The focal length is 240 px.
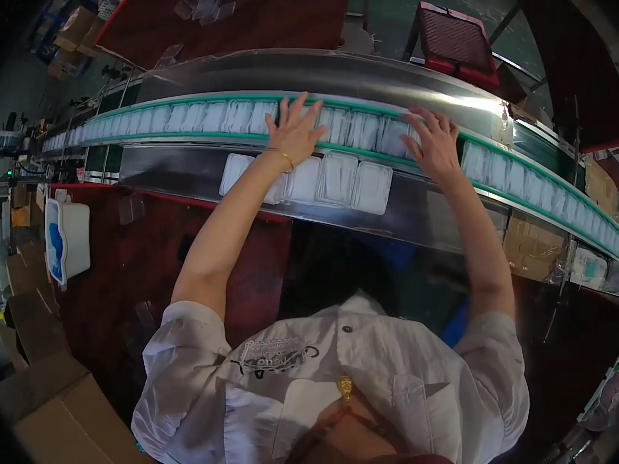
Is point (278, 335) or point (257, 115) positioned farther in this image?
point (257, 115)

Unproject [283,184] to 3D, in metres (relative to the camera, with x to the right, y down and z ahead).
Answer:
(-0.046, -0.086, 0.419)

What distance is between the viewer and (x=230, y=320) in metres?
0.550

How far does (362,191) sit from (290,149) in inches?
5.51

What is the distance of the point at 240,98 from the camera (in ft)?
1.439

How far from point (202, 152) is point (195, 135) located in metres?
0.047

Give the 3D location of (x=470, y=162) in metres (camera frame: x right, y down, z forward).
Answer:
(0.311, -0.139, 0.370)

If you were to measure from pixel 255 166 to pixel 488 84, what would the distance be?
32.66 inches

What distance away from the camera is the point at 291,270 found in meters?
1.231

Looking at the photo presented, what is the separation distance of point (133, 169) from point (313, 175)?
542mm

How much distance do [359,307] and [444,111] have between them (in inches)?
17.46

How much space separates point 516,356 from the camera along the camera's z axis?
15.5 centimetres

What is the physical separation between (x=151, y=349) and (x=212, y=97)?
51.2cm

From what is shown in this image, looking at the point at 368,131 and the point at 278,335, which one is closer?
the point at 278,335

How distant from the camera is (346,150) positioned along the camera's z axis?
41.1 centimetres

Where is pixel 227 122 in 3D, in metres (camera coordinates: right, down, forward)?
(-0.178, -0.236, 0.452)

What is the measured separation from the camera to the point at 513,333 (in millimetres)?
183

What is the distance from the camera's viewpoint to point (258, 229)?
0.527 metres

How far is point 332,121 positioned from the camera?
1.363 ft

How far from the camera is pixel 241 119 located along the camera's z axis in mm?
446
